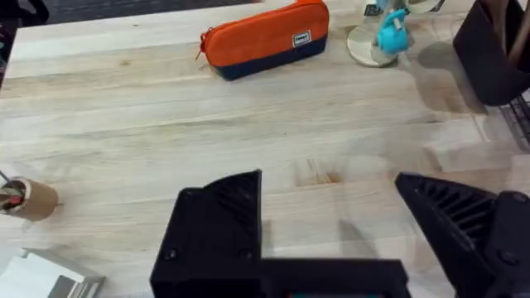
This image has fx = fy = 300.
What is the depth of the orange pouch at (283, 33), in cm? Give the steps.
Physical span ≈ 23.1 cm
Endpoints: (206, 58), (329, 20)
Span in the image = √((329 - 206)² + (58 - 20)²) = 129 px
Distance = focal length · physical span / span in the image = 300 · 23.1 / 129 = 53.7 cm
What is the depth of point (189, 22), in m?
0.637
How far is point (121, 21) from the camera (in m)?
0.649
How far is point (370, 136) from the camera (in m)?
0.518
